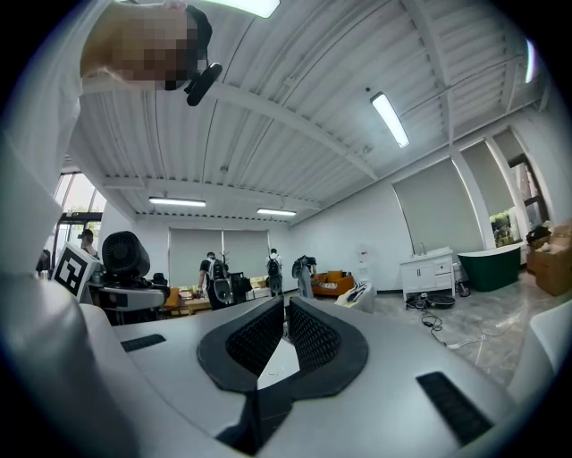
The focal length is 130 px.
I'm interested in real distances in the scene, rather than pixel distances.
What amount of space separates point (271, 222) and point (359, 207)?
3.13 m

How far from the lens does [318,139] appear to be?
1606 millimetres

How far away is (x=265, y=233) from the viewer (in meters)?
5.00

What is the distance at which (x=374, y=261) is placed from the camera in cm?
288.7

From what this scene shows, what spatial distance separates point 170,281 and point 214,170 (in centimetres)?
332.8

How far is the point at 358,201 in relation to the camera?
328.3cm

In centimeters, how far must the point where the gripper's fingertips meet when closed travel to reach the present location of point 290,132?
206.7

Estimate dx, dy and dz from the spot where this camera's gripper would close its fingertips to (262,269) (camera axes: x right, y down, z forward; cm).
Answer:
(-90.4, 132.3, 449.8)

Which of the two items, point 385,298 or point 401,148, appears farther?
point 385,298

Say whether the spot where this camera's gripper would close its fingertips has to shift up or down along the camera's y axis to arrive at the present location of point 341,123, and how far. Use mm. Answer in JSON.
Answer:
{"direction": "up", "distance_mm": 1537}

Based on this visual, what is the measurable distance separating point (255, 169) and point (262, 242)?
302.3cm

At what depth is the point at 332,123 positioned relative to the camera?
1521 millimetres

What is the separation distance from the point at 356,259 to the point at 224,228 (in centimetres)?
403.1

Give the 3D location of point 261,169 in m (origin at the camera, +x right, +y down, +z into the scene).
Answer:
(-0.485, -1.108, 2.299)

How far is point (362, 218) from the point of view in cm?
320.3

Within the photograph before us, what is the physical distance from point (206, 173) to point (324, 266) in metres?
3.89

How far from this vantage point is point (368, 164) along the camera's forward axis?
7.932 ft

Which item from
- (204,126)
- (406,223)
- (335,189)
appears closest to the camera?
(204,126)

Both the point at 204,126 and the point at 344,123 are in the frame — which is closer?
the point at 204,126

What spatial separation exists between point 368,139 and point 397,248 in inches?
90.43

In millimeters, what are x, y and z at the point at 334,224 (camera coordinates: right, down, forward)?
(1369, -193, 3852)

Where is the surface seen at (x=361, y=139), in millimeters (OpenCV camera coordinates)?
(1192, -1476, 1796)

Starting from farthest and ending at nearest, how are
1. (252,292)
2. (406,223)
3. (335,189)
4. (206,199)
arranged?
(252,292) → (335,189) → (206,199) → (406,223)

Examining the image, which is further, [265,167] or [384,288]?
[384,288]

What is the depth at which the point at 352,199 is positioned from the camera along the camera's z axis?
3.42m

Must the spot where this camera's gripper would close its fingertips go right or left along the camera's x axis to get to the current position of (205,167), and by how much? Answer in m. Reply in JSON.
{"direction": "left", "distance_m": 1.396}

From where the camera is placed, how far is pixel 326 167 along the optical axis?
2466mm
